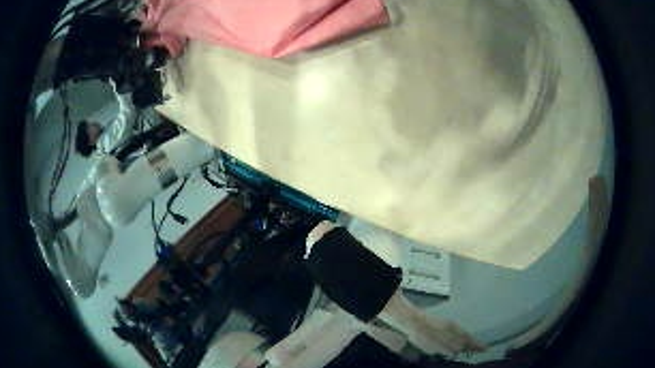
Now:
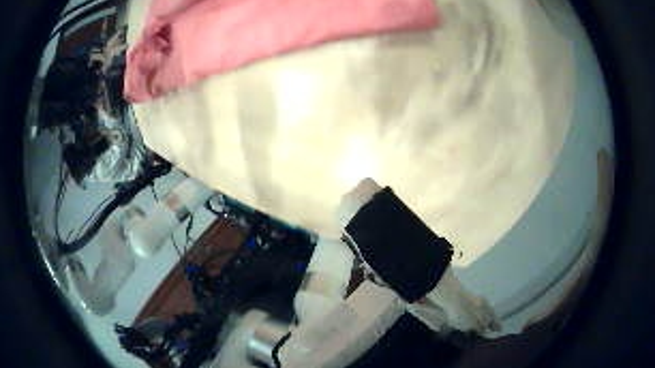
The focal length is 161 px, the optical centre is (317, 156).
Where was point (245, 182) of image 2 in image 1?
[248, 124]
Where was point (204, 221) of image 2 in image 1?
[210, 201]
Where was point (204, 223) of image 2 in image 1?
[210, 203]
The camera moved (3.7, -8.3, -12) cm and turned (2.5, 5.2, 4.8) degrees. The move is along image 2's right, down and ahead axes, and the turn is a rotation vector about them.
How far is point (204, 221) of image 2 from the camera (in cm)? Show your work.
In image 1: (210, 201)
Lens distortion: too large to triangulate
Depth ~ 143.8 cm
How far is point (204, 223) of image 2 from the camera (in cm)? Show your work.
In image 1: (210, 203)
Lens distortion: too large to triangulate
Depth ~ 141.8 cm
